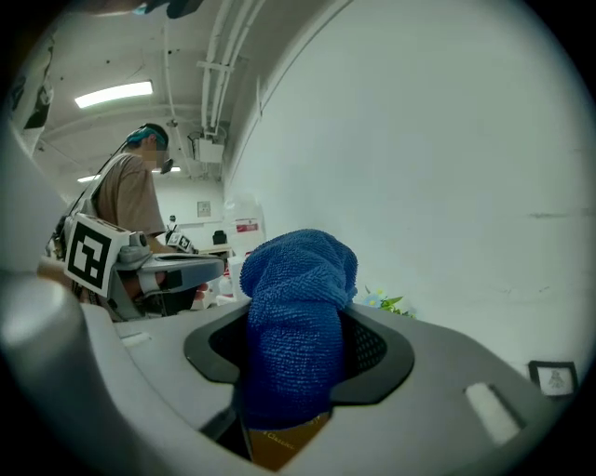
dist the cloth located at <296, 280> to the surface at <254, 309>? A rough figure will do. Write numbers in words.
Three centimetres
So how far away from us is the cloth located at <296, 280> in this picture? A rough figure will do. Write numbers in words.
Seven centimetres
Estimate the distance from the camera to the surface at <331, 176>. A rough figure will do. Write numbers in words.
Forty-seven centimetres
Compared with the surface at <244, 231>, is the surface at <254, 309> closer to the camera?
Yes
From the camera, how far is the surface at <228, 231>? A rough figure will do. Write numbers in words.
One hundred four centimetres
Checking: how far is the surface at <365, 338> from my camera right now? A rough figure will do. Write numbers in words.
Six centimetres
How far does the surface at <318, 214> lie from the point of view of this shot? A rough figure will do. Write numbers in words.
Fifty-five centimetres
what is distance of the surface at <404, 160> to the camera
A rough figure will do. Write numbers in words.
Twenty-seven centimetres
